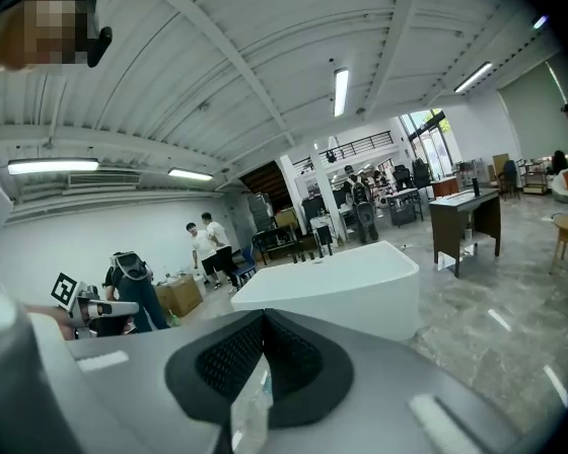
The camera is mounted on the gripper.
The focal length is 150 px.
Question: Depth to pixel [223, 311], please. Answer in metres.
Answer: 2.102 m.

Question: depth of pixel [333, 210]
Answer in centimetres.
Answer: 366.6 cm.

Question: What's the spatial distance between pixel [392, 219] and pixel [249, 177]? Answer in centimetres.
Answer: 425.3 cm.

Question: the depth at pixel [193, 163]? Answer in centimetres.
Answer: 289.5 cm.

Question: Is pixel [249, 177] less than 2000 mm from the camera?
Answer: No.

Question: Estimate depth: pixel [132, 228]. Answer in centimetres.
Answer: 241.5 cm.

